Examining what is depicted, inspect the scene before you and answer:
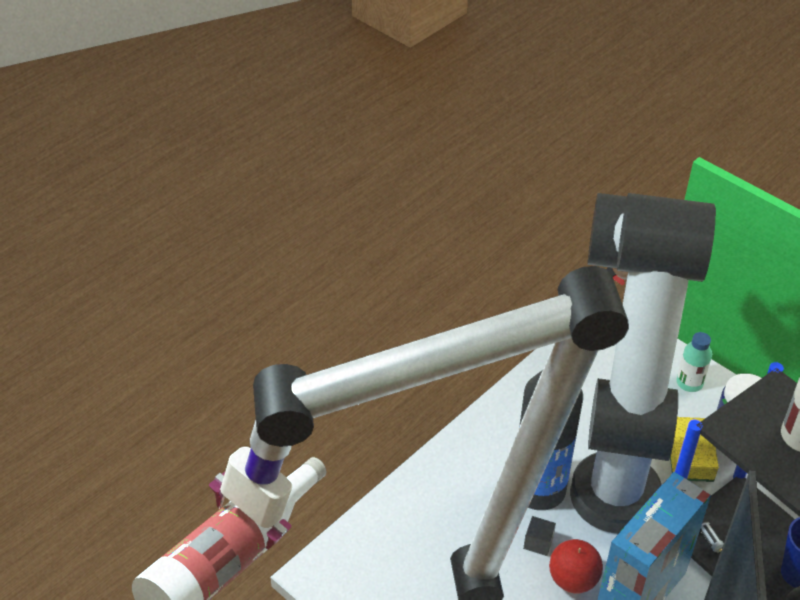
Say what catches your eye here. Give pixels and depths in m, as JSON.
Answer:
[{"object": "bottle", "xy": [695, 363], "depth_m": 2.137}, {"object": "screwdriver", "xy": [711, 537], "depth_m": 1.947}]

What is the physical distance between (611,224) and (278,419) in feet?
2.269

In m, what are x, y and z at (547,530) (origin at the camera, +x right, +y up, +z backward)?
(0.225, -0.351, -1.940)

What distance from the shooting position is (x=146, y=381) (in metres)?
2.987

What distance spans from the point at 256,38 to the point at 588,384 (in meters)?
2.165

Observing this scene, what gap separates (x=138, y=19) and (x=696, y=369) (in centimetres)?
242.2

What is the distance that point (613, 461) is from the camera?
75.14 inches

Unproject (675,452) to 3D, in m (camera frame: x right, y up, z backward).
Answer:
(0.444, -0.246, -2.050)

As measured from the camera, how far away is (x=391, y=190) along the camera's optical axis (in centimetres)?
347.8

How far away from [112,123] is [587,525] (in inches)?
86.22

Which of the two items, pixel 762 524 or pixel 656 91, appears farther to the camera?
pixel 656 91

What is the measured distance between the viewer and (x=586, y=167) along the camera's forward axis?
3.560 m

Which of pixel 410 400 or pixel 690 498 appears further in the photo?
pixel 410 400

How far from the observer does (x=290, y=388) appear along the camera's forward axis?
139.3 centimetres

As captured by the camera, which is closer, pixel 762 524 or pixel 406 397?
pixel 762 524

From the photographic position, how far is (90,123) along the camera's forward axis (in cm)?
366.4

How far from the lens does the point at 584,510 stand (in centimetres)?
198.1

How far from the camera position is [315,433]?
2.887 m
